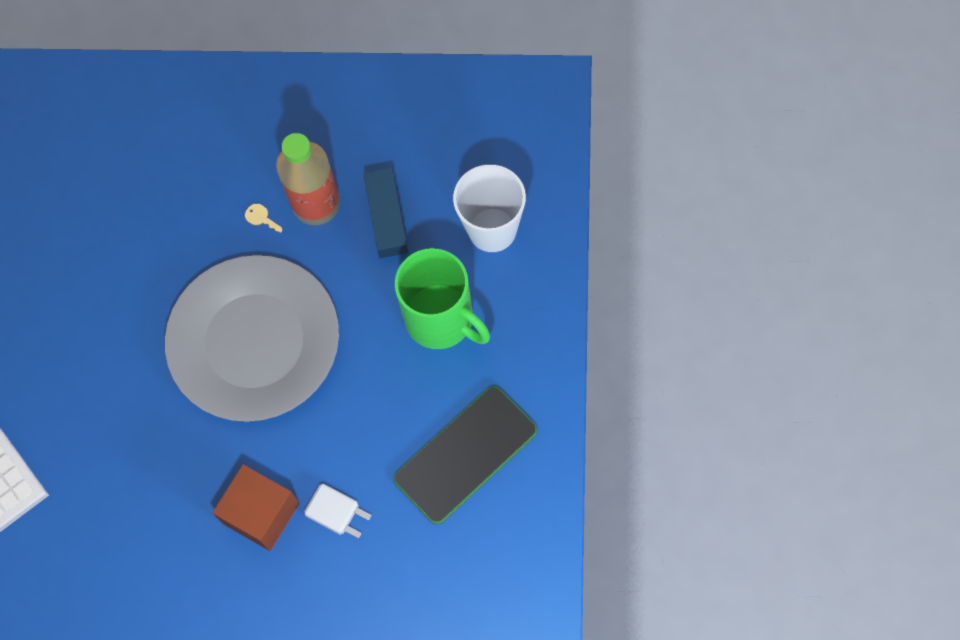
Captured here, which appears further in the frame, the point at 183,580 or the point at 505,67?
the point at 505,67

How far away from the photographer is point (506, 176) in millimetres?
1705

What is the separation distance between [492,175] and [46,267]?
531 millimetres

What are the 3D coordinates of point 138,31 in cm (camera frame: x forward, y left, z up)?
(271.3, 60.3, 51.0)

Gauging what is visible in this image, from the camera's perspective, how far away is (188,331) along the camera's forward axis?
173.6 centimetres

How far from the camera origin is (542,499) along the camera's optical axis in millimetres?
1666

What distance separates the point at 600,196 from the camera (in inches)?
101.14

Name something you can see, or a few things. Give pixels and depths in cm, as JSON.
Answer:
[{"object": "bottle", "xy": [308, 180], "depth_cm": 168.0}, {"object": "phone", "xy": [465, 455], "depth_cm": 167.7}]

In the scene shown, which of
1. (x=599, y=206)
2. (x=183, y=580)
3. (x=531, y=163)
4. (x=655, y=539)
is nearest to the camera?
(x=183, y=580)

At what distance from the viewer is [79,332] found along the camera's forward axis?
175.3 cm

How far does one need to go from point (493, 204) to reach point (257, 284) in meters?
0.285

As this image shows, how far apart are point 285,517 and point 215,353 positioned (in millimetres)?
213

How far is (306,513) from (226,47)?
50.05 inches

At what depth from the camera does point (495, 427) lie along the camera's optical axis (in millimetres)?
1686

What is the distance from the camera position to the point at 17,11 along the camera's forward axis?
2737 millimetres

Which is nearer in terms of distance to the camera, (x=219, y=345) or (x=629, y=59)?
(x=219, y=345)

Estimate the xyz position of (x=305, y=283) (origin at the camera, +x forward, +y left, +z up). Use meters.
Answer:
(1.745, 0.198, 0.041)

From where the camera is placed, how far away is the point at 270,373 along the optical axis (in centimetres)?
172.2
